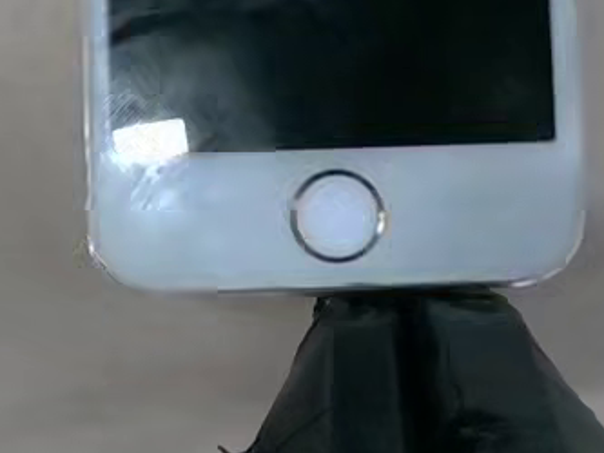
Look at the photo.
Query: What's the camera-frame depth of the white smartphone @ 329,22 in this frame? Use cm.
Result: 8 cm
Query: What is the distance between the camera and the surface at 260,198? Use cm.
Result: 8 cm
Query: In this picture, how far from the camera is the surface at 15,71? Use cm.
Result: 10 cm
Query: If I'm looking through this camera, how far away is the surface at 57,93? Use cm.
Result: 10 cm
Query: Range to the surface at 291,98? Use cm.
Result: 8 cm
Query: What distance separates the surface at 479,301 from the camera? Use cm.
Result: 8 cm
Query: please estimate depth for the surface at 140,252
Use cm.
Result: 8 cm
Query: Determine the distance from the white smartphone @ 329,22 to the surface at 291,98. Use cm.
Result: 1 cm
